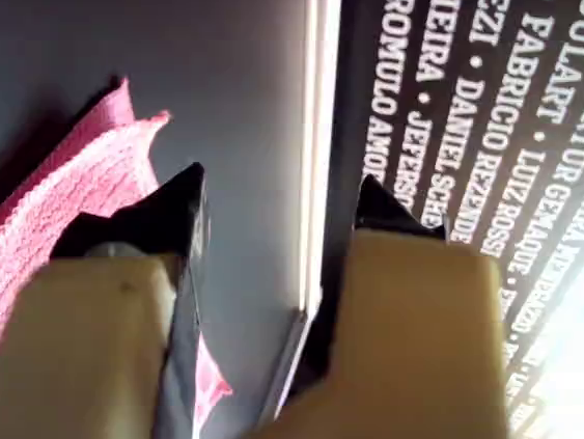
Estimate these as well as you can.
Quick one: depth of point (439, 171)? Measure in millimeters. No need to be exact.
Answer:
Roughly 690 mm.
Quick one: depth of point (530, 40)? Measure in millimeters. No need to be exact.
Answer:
Roughly 535 mm.
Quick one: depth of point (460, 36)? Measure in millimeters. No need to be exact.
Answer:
Roughly 556 mm.
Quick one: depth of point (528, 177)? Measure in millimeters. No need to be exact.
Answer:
Roughly 650 mm.
